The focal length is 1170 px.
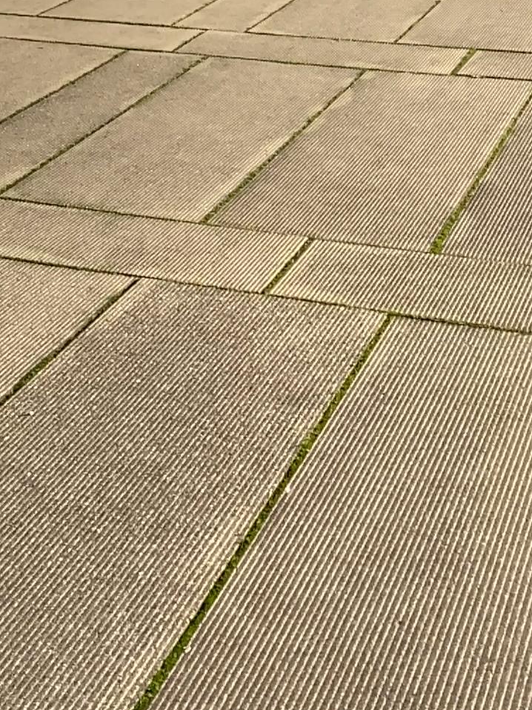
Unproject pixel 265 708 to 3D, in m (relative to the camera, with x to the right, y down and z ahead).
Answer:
(0.00, 0.57, 1.93)

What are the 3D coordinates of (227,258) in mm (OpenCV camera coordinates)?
(-113, -281, 3405)

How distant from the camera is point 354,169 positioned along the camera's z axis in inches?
156

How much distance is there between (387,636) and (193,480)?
60 cm

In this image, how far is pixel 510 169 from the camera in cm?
391

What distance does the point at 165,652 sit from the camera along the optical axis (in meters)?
0.47

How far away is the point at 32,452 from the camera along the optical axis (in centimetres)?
260

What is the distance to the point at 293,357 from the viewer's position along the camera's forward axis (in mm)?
2900

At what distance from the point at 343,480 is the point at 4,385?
91 centimetres

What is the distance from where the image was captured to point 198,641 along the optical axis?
82.0 inches

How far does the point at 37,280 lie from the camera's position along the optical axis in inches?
132

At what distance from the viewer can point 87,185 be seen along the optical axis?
3.94 m

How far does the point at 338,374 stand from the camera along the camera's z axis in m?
2.82

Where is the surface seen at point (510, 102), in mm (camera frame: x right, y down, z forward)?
(943, -977, 4475)
